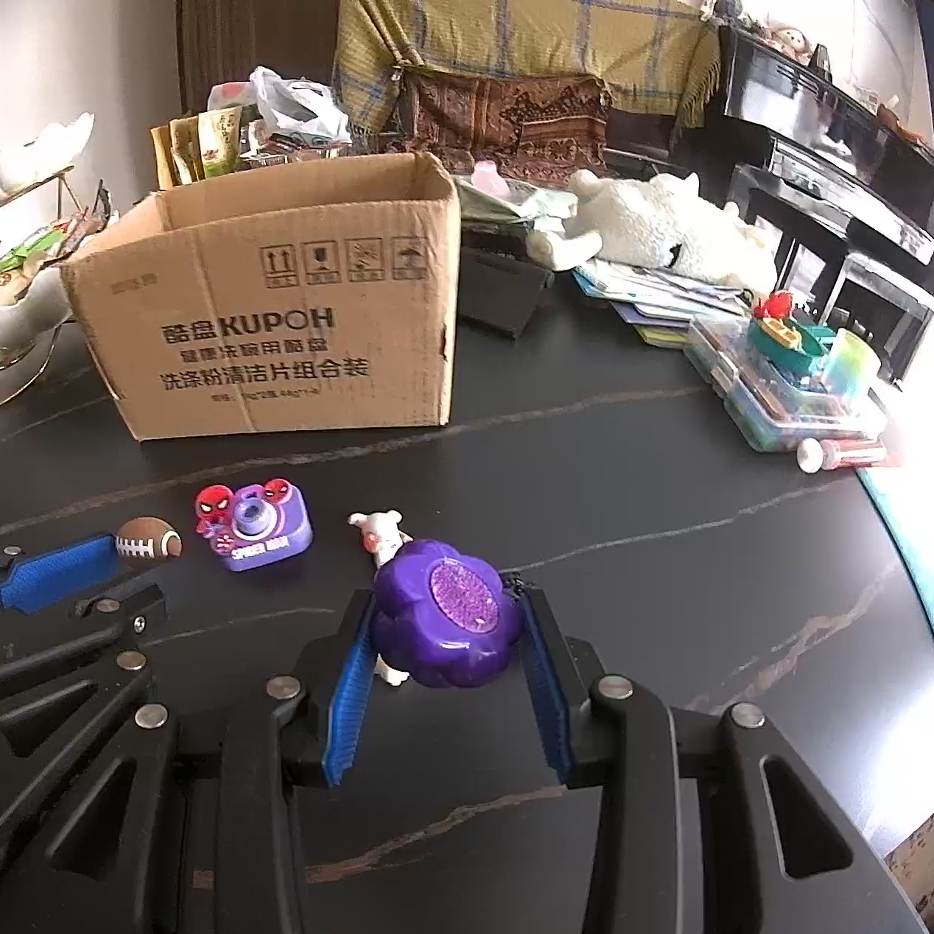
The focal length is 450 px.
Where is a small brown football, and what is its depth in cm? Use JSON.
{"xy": [144, 540], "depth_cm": 13.1}
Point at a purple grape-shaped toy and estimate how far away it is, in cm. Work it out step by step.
Pixel: (446, 623)
Opposite edges: (374, 587), (510, 648)
Apparent size = √((510 − 374)² + (648 − 587)²) = 149 px
Actual size ≈ 3.4 cm
Depth = focal length × actual size / apparent size = 450 × 3.4 / 149 = 10.3 cm
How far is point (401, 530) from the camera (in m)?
0.245
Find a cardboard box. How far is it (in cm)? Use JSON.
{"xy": [283, 297], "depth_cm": 21.0}
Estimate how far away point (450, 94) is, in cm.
105.8
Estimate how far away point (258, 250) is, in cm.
18.7
